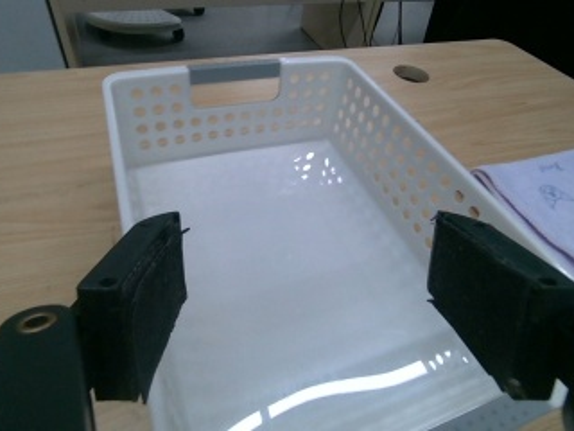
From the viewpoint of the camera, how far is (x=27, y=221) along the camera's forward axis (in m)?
0.279

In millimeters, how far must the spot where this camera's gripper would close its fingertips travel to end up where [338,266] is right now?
182

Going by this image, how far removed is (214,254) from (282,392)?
0.107 m

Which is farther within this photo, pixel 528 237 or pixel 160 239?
pixel 528 237

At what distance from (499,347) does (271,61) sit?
0.982 feet

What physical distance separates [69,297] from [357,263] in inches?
7.91

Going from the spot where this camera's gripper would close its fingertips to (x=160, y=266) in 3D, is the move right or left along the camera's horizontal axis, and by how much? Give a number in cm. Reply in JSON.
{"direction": "left", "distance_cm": 3.2}

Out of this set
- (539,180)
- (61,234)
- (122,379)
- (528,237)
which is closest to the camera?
(122,379)

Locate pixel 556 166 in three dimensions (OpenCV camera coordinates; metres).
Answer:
(0.249, -0.046, 0.370)

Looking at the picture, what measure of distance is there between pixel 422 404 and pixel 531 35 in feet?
4.334

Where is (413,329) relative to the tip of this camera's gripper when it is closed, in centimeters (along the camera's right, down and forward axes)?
(7.9, 6.9, 14.8)

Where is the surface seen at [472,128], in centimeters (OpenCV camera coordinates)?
(21.1, -10.0, 45.4)

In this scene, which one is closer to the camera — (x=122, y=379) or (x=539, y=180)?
(x=122, y=379)

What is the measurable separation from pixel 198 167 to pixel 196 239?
8.2 centimetres

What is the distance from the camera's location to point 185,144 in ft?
1.112

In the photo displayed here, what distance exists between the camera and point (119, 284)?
6.5 centimetres

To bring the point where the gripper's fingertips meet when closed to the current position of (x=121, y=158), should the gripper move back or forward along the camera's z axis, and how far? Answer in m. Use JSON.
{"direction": "forward", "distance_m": 0.108}

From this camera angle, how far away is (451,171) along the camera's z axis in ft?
0.857

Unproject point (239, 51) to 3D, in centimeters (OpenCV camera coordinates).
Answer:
(-22.2, -76.2, 178.6)

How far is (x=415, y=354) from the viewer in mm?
249

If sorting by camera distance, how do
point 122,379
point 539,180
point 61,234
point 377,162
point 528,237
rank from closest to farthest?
point 122,379 → point 528,237 → point 61,234 → point 377,162 → point 539,180

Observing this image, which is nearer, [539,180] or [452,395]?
[452,395]

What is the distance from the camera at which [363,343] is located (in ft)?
0.817

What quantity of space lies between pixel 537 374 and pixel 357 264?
21.8 centimetres

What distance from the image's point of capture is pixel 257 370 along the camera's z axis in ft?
0.732

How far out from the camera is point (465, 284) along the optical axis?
89 millimetres

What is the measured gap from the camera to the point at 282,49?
1.854 metres
